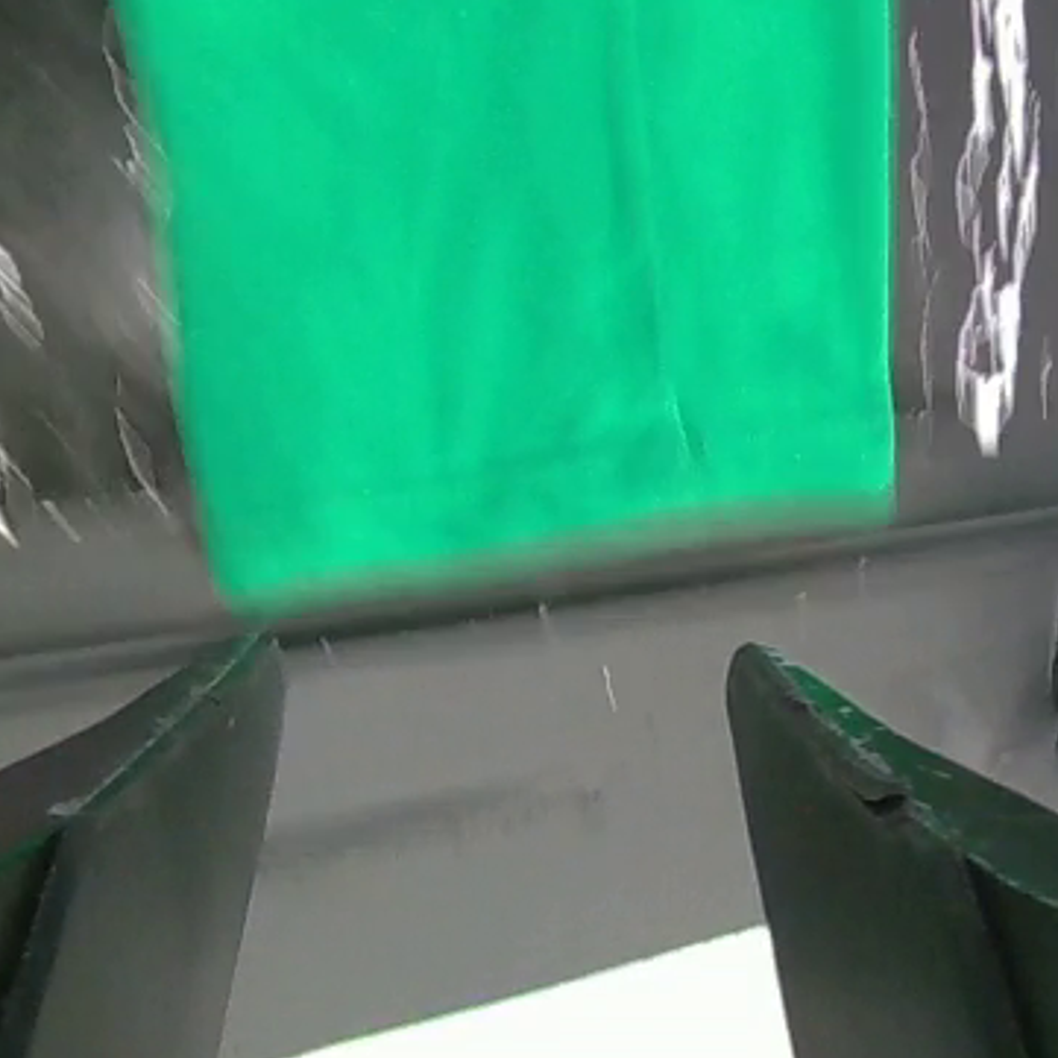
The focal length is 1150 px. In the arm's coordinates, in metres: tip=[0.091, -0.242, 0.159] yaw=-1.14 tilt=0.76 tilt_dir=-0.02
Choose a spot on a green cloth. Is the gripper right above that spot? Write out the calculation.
Green cloth: pixel (517, 101)
Where the gripper would land: (276, 499)
Offset right in the image ~ 0.062 m
Offset up in the image ~ 0.099 m
Image right, in the arm's axes = (cos(yaw), sin(yaw)) = (cos(-1.14), sin(-1.14)) = (0.418, -0.909)
Image up, in the arm's axes = (-sin(yaw), cos(yaw)) = (0.909, 0.418)
Move = offset right * image right + offset up * image up = 0.062 * (0.418, -0.909) + 0.099 * (0.909, 0.418) = (0.116, -0.015) m
New position = tip + move = (0.091, -0.242) + (0.116, -0.015) = (0.207, -0.257) m
Distance to move = sqrt(0.116**2 + (-0.015)**2) = 0.117 m
Lined up (within 0.02 m)? 0.117 >= 0.02, so no
